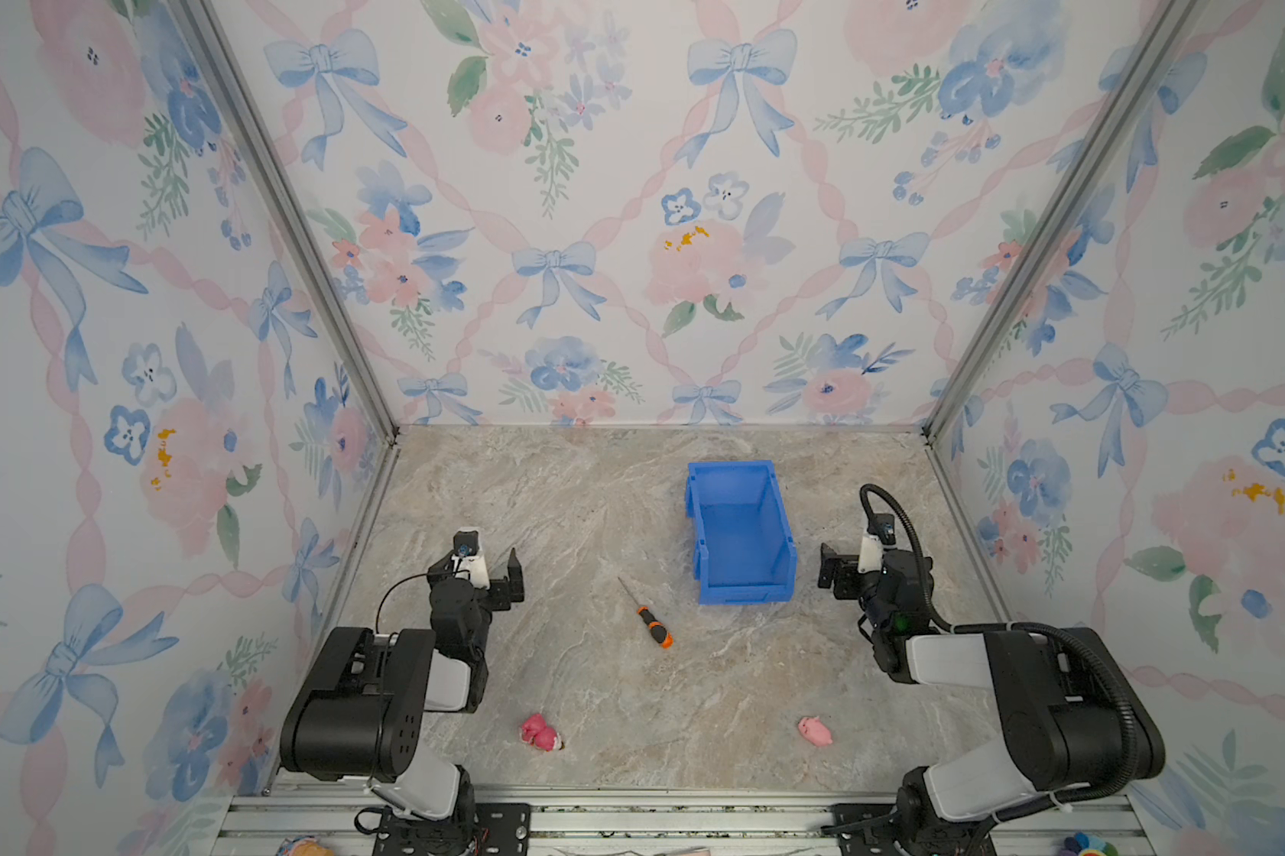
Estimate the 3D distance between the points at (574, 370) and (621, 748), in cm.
70.3
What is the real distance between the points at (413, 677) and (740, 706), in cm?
54.5
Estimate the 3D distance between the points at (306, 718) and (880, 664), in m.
0.642
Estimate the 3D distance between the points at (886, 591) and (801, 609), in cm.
23.0
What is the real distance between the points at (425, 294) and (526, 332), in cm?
18.6
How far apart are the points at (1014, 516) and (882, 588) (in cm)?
43.6
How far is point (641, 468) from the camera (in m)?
1.160
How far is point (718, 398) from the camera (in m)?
1.205
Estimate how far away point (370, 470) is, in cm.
120.3
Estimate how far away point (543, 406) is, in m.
1.222
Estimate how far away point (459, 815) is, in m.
0.666
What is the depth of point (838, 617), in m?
0.959
